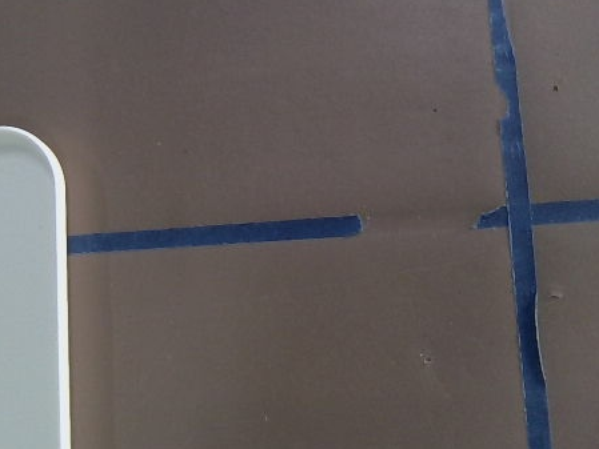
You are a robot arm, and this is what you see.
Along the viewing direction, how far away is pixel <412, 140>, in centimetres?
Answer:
I'd estimate 29.5 cm.
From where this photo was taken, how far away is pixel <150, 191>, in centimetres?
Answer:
It's roughly 31.3 cm from the lens.
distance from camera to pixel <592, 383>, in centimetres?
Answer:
27.7 cm from the camera.
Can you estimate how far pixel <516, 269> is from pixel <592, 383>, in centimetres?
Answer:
Just about 5.8 cm.
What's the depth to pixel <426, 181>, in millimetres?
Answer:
Estimated at 293 mm.
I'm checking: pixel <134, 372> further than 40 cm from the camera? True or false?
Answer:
False
